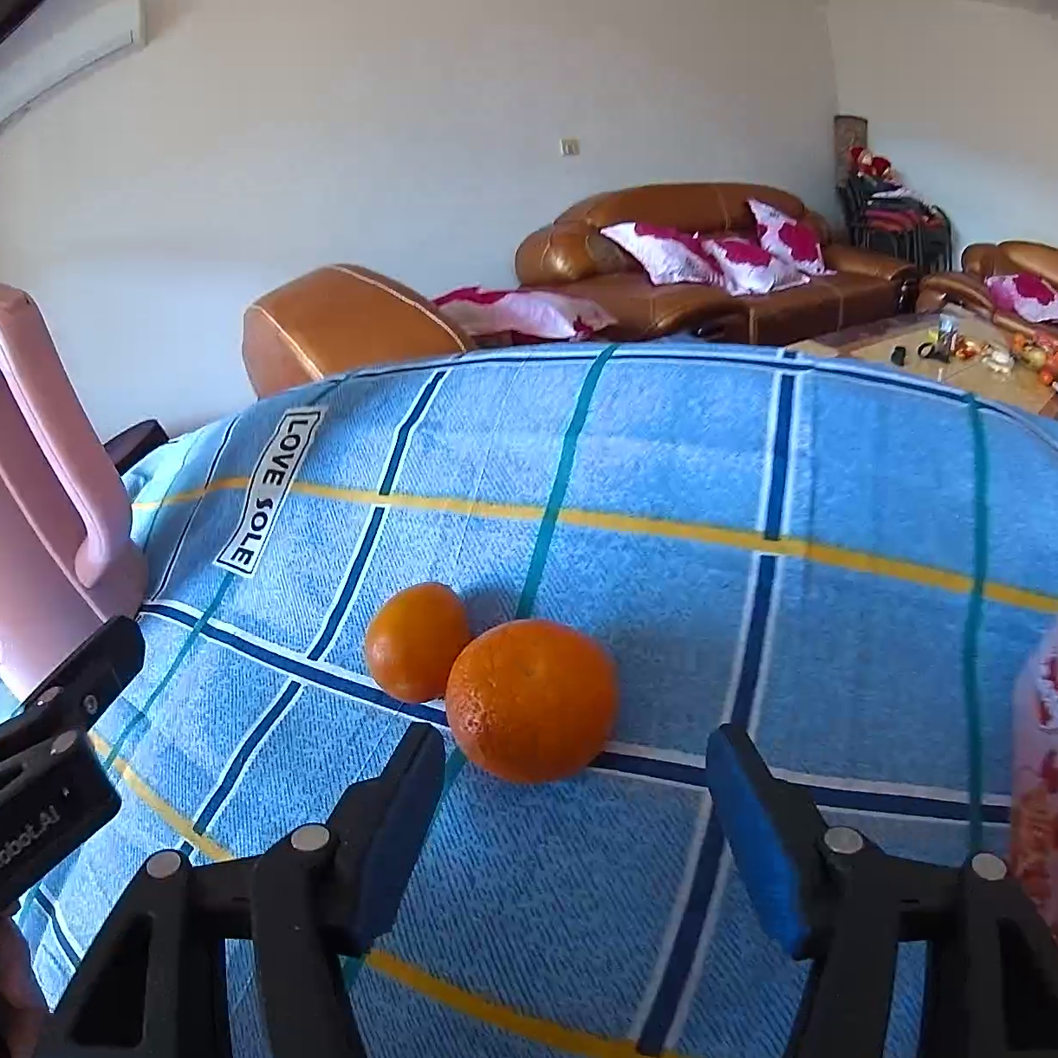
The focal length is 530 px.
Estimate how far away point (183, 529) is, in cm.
25.7
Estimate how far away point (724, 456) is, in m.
0.176
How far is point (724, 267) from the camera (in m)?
1.790
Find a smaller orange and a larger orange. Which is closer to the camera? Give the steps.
Smaller orange: at (417, 639), depth ~ 15.8 cm
Larger orange: at (532, 700), depth ~ 12.8 cm
Depths: 12.8 < 15.8
Closer: larger orange
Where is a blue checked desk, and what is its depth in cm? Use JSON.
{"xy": [740, 483], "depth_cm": 17.4}
